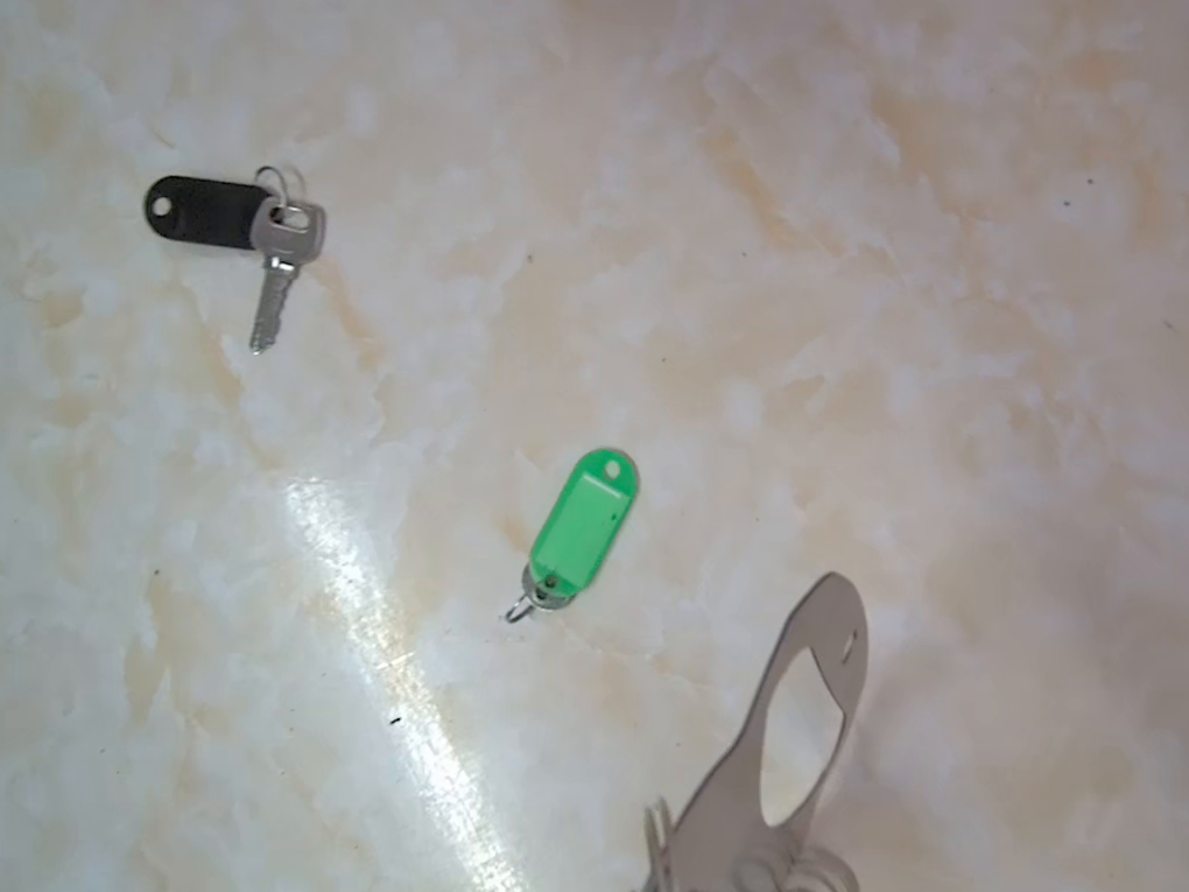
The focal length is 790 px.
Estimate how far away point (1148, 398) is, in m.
0.239
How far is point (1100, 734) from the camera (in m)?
0.232
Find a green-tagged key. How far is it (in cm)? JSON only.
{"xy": [578, 531], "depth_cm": 25.7}
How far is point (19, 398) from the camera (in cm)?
29.6
